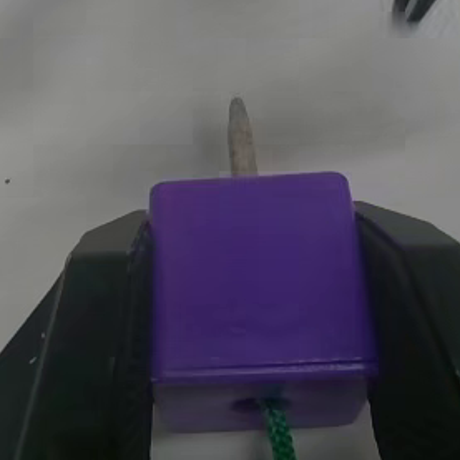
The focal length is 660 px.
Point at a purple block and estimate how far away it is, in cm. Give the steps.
Pixel: (256, 293)
Endpoints: (255, 176), (265, 400)
Span in pixels = sqrt((265 - 255)^2 + (400 - 176)^2) = 224 px
Real span: about 2.9 cm
Distance from the camera = focal length * real span / span in pixels = 660 * 2.9 / 224 = 8.5 cm
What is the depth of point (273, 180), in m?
0.091
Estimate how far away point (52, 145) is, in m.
0.131
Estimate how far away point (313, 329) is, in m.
0.079
